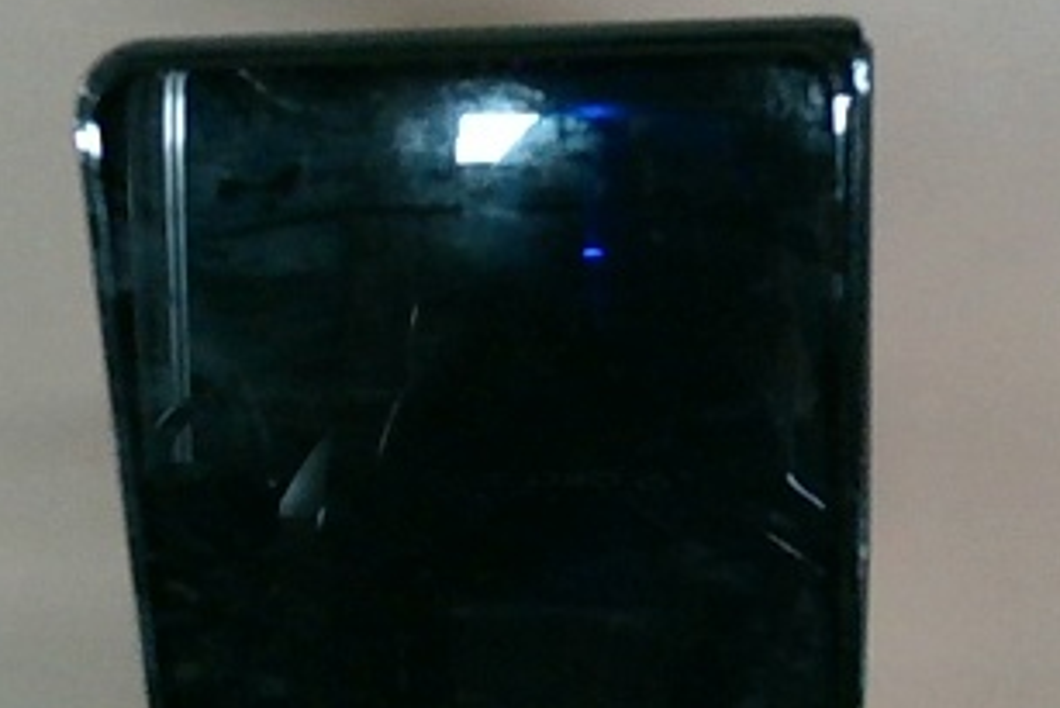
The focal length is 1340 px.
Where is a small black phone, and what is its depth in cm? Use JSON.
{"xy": [485, 316], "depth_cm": 12.1}
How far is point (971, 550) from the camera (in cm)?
27.9
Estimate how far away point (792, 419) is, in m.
0.123
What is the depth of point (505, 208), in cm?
11.8
